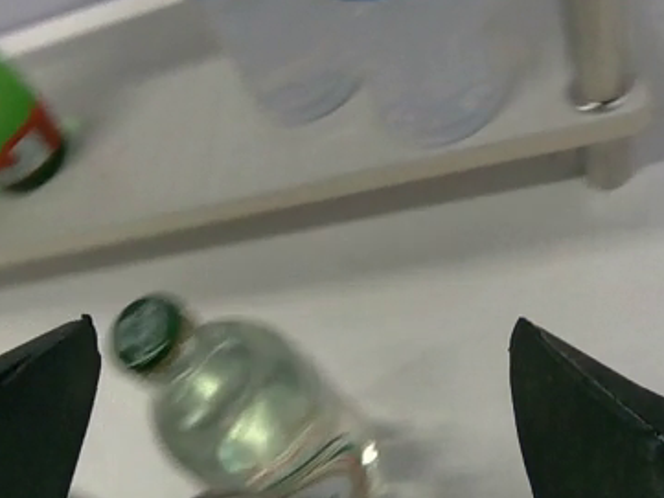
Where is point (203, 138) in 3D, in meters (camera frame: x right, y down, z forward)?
(-0.076, -0.065, 0.428)

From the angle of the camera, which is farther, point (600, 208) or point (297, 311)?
point (297, 311)

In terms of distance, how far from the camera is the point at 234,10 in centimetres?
34.3

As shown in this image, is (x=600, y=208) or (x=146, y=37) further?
(x=146, y=37)

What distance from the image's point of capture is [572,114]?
34.2 cm

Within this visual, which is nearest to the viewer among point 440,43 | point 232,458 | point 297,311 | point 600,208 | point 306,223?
point 232,458

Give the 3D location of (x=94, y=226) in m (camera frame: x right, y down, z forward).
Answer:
(-0.139, -0.013, 0.423)

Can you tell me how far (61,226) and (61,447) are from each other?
0.33m

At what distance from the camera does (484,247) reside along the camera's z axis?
0.40 m

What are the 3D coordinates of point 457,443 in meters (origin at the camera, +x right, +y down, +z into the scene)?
(0.059, 0.093, 0.343)

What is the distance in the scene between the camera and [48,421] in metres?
0.12

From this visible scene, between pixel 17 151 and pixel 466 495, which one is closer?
pixel 466 495

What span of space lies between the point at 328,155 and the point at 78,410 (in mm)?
264

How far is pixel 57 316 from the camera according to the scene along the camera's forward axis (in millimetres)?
484

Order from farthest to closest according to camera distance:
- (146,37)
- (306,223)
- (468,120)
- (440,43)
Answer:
(146,37)
(306,223)
(468,120)
(440,43)

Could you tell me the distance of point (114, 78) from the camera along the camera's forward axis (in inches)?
19.58

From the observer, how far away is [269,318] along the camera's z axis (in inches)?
16.58

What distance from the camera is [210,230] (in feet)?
1.56

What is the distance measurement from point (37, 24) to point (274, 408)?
0.60 meters

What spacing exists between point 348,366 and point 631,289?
14.8 centimetres

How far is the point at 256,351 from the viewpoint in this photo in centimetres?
25.5

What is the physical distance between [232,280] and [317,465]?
188 millimetres
